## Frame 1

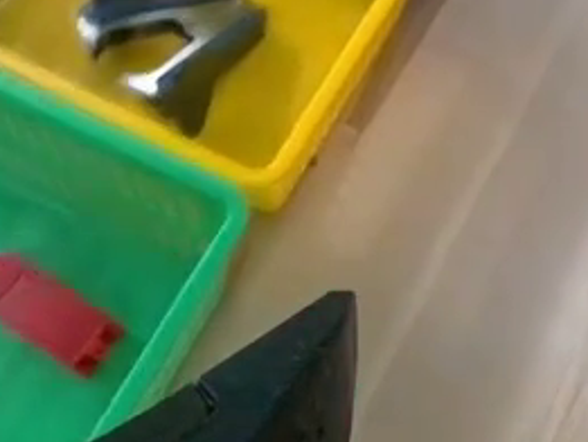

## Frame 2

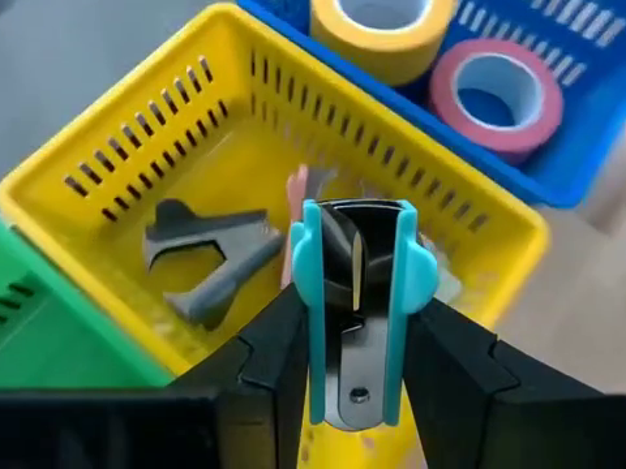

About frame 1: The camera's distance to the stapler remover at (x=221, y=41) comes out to 244 mm.
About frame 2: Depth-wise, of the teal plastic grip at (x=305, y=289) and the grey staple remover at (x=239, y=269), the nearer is the teal plastic grip.
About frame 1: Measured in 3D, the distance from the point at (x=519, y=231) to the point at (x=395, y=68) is 73 mm.
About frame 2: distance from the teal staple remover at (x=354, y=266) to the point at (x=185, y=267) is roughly 116 mm
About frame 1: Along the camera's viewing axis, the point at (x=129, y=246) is 238 mm out.
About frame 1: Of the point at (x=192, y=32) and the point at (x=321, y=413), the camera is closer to the point at (x=321, y=413).
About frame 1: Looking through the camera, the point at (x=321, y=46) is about 258 mm away.
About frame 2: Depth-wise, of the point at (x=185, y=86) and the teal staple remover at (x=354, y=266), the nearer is the teal staple remover at (x=354, y=266).
